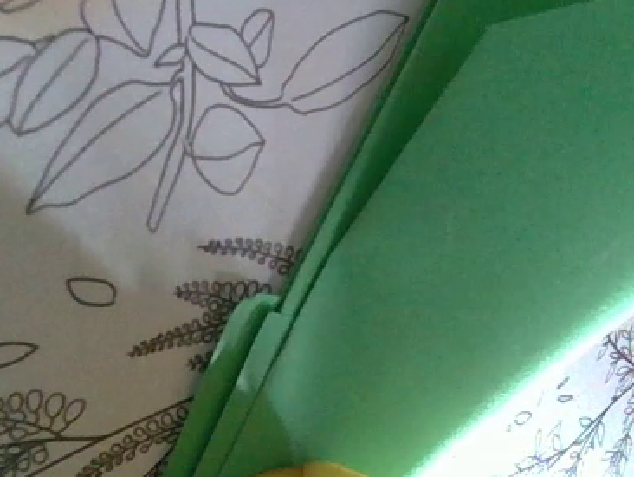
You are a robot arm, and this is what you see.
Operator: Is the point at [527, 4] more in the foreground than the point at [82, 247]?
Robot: no
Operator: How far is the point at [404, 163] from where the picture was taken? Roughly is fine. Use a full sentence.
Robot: Measured from the camera, the point at [404, 163] is 0.08 m away.
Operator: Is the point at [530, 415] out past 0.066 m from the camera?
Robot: yes
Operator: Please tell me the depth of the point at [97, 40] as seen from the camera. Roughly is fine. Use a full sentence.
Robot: The point at [97, 40] has a depth from the camera of 0.06 m.
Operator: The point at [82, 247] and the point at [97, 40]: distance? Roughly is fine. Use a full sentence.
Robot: A string stretched from the point at [82, 247] to the point at [97, 40] would measure 0.02 m.
